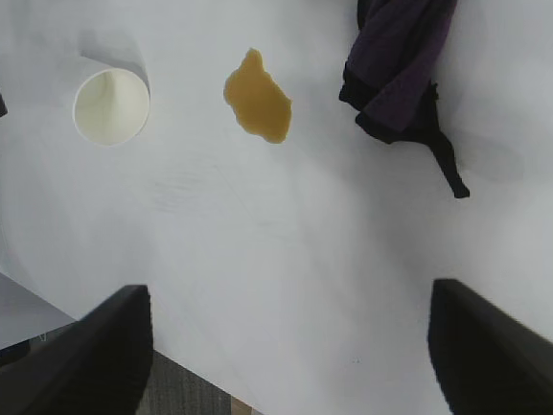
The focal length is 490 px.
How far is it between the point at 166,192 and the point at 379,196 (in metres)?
0.217

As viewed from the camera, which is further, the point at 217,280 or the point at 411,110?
the point at 217,280

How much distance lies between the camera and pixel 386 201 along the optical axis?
30.7 centimetres

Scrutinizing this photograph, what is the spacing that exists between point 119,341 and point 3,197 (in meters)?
0.684

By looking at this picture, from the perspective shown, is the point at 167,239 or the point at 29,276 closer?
the point at 167,239

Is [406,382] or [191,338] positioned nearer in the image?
[406,382]

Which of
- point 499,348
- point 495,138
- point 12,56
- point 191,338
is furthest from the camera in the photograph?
point 12,56

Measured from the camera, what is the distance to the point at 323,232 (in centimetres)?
34.2

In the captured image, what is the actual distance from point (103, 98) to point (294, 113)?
236mm

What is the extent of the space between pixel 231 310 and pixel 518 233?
23.9 centimetres

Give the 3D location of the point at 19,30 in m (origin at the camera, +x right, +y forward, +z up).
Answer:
(-0.305, 0.587, 0.211)

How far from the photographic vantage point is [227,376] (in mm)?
433

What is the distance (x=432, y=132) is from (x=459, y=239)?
0.063m

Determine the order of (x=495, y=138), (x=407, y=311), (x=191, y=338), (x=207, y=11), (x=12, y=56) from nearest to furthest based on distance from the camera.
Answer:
(x=495, y=138)
(x=407, y=311)
(x=207, y=11)
(x=191, y=338)
(x=12, y=56)

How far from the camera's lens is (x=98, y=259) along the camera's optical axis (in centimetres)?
54.8

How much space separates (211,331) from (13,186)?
0.394m

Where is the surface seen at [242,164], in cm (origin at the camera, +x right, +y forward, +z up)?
(-2.6, 38.3, 3.4)

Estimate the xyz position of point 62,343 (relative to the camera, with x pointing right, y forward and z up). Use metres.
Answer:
(-0.039, 0.093, -0.025)

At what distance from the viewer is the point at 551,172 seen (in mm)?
245

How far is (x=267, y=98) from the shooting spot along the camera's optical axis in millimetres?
355

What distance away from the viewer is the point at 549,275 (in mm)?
254

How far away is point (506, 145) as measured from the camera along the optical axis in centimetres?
25.6

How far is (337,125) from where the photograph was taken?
0.323 metres
